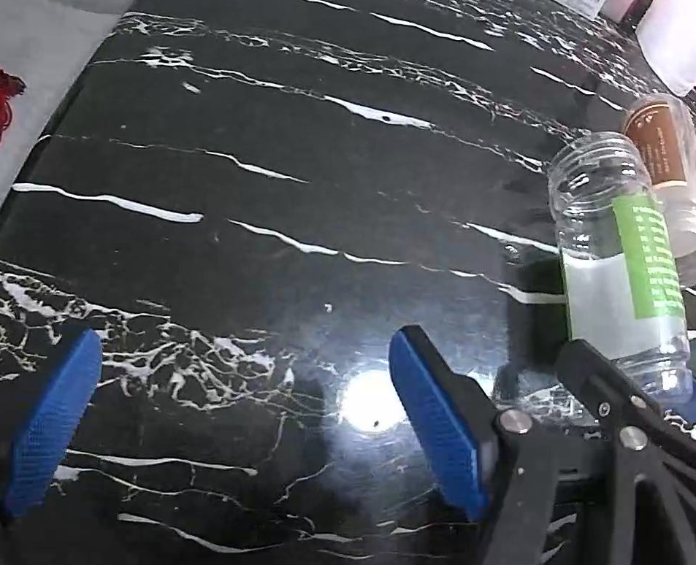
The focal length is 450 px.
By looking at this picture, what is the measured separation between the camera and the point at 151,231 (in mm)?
173

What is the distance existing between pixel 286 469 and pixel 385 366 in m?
0.055

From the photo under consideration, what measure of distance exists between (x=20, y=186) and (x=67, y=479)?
13.3 cm

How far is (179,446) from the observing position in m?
0.147

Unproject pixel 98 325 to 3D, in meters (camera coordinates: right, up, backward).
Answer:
(-0.094, -0.020, -0.153)

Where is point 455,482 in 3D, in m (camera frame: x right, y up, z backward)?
(0.024, -0.041, -0.085)

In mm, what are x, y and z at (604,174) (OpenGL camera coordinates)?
(121, 42, -179)

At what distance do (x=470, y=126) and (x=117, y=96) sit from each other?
198mm

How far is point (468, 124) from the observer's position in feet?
0.807

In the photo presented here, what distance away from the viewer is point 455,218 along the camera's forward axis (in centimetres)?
21.6

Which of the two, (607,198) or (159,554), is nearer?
(159,554)

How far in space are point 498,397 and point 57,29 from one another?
0.788 m

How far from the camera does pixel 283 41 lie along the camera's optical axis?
23.7cm

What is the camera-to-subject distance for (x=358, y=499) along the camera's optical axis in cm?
15.7

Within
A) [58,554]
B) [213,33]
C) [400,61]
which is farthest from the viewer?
[400,61]

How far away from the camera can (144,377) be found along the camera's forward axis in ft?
0.498

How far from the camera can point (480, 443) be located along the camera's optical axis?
8.2 cm

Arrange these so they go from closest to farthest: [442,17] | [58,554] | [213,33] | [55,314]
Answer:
[58,554] < [55,314] < [213,33] < [442,17]

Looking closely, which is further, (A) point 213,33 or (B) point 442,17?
(B) point 442,17

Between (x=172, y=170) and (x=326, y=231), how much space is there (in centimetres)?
7.5

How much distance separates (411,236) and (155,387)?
0.416 feet

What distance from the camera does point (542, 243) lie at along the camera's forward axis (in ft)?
0.742

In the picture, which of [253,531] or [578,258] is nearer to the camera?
[253,531]
